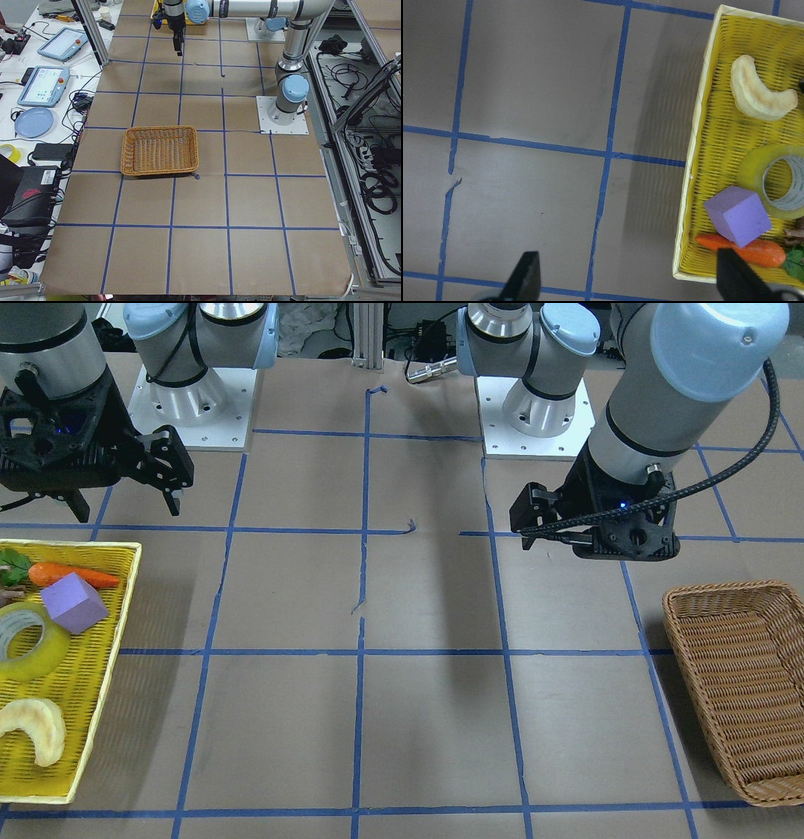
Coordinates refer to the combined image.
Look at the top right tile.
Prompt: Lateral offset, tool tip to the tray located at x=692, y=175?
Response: Looks like 4.4 inches right.

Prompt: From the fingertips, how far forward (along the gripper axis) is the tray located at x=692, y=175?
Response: 10.0 inches along the approach axis.

